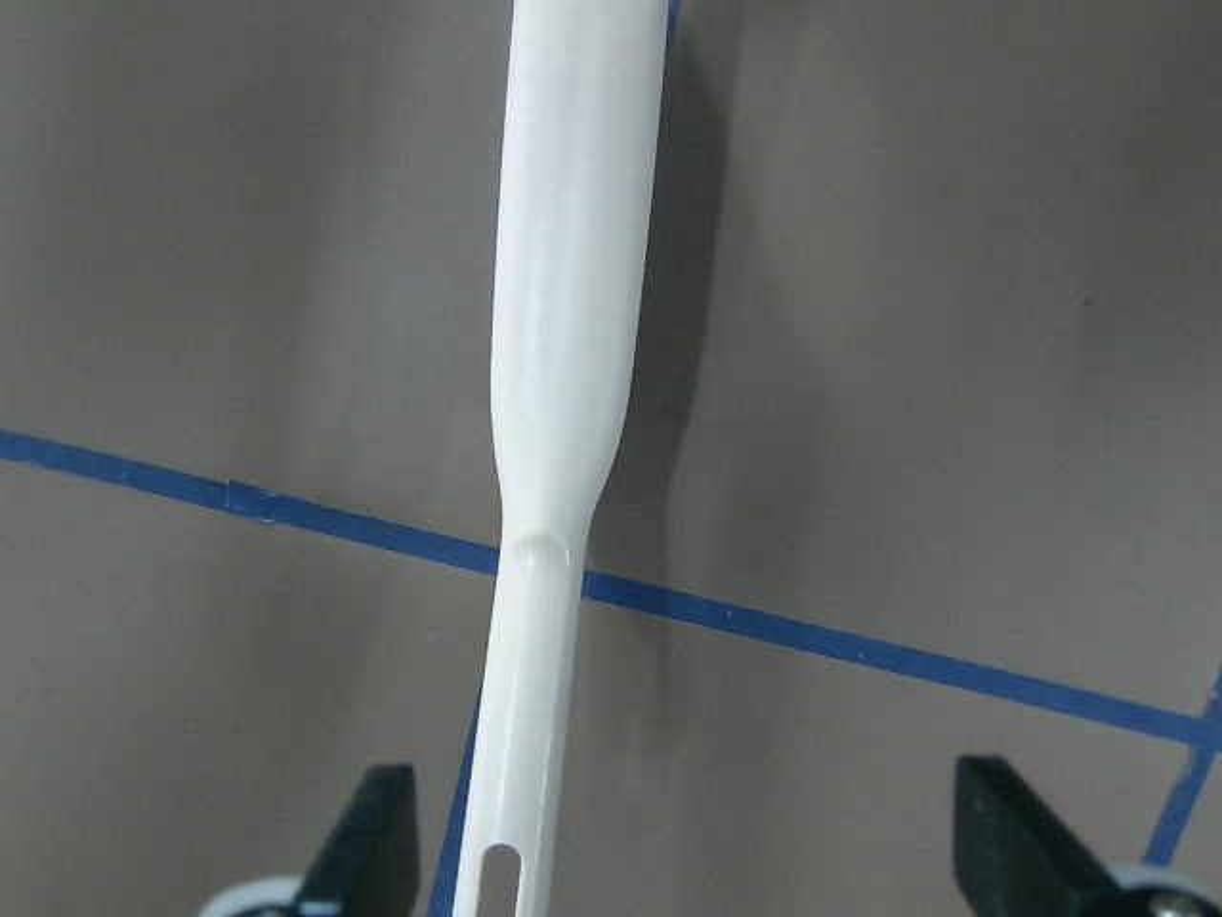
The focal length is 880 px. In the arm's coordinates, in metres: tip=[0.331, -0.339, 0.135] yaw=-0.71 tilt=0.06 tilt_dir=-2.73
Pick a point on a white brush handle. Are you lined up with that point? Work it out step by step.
White brush handle: pixel (583, 96)
Going straight down, the gripper lands at: (663, 571)
Offset right in the image ≈ -0.020 m
Offset up in the image ≈ 0.138 m
Image right, in the arm's axes = (cos(yaw), sin(yaw)) = (cos(-0.71), sin(-0.71)) = (0.758, -0.652)
Image up, in the arm's axes = (-sin(yaw), cos(yaw)) = (0.652, 0.758)
Move = offset right * image right + offset up * image up = -0.020 * (0.758, -0.652) + 0.138 * (0.652, 0.758) = (0.075, 0.118) m
New position = tip + move = (0.331, -0.339) + (0.075, 0.118) = (0.406, -0.221) m
Distance to move = sqrt(0.075^2 + 0.118^2) = 0.140 m
Lined up (within 0.02 m)? 0.140 >= 0.02, so no
